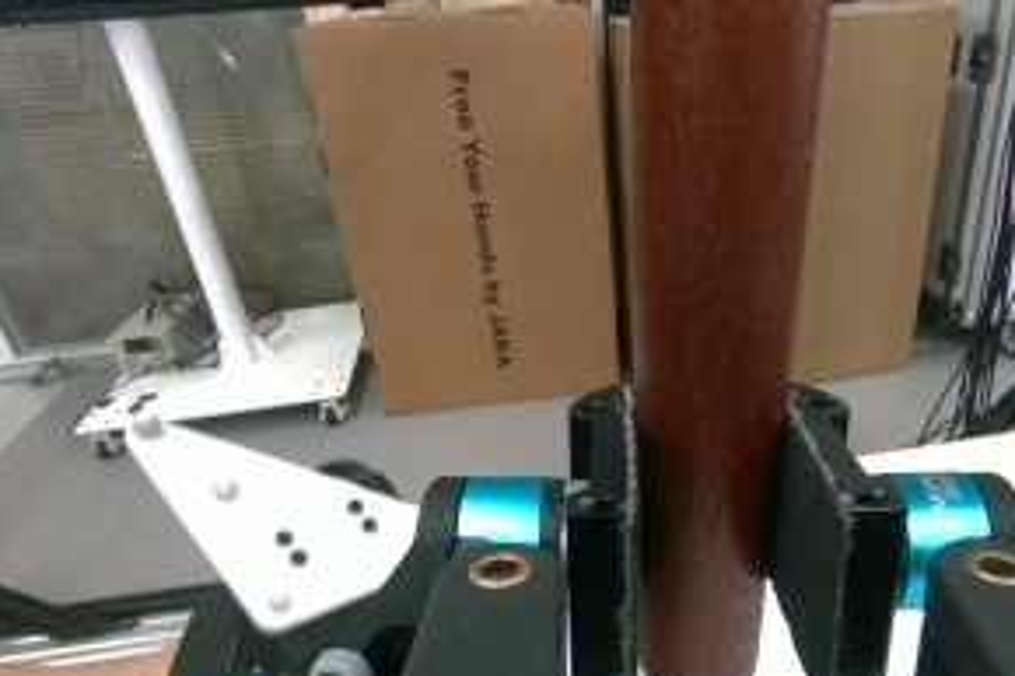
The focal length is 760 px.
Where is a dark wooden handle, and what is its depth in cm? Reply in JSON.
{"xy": [729, 54], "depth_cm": 7.2}
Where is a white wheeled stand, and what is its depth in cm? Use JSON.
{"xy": [295, 369], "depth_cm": 209.1}
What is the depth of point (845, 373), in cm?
205.8
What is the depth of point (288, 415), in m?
2.034
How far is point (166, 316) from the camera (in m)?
2.163
